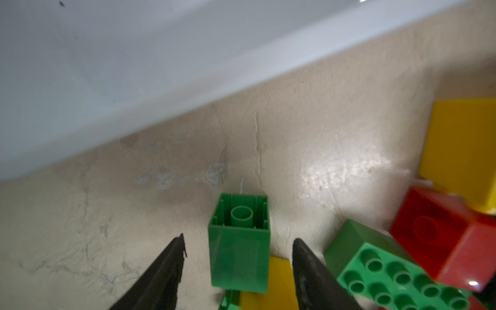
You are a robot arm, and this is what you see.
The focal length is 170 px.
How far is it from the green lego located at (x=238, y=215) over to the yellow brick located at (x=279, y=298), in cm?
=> 5.2 cm
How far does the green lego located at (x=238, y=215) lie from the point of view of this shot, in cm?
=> 9.8 cm
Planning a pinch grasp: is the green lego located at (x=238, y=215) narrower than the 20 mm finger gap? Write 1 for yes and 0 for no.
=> 0
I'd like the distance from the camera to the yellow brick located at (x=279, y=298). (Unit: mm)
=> 100 mm
